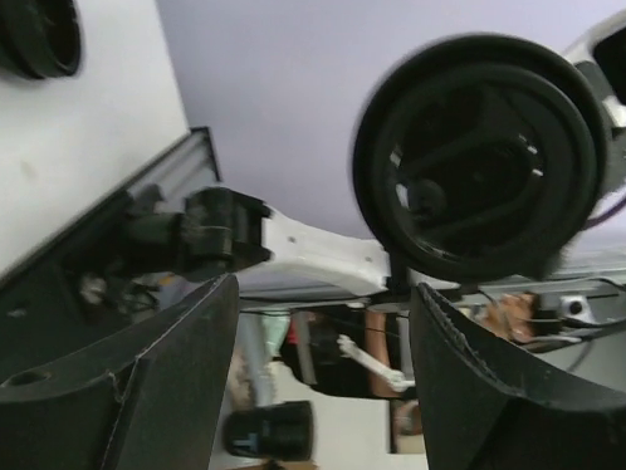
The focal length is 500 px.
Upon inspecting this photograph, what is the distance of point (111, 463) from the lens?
0.072 metres

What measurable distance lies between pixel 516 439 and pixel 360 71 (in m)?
0.714

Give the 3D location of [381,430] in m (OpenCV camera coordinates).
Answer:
(0.366, 1.038, 2.609)

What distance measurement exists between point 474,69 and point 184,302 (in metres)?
0.114

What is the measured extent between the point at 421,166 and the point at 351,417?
8.872 ft

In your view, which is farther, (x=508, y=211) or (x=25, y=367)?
(x=25, y=367)

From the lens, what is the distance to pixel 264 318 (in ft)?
3.327

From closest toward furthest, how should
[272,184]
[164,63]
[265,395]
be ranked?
[164,63] → [272,184] → [265,395]

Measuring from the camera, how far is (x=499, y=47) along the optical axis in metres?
0.156

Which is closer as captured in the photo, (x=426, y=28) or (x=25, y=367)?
(x=25, y=367)

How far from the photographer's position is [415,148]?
0.171 metres

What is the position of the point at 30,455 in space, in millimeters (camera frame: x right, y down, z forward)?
(-31, 24, 55)

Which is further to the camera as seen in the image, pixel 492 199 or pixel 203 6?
pixel 203 6

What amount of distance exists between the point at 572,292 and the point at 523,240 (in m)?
0.726

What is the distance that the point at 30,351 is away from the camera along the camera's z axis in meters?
0.389

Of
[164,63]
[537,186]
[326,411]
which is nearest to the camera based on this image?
[537,186]

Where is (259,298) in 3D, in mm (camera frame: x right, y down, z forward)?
(-93, 112, 879)

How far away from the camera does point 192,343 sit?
10.9 centimetres

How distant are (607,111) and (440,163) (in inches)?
6.15

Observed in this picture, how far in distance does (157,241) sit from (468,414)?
1.481 ft

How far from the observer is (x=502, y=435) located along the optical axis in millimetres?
61

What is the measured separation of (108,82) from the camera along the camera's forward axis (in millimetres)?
523

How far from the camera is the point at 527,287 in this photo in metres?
0.810
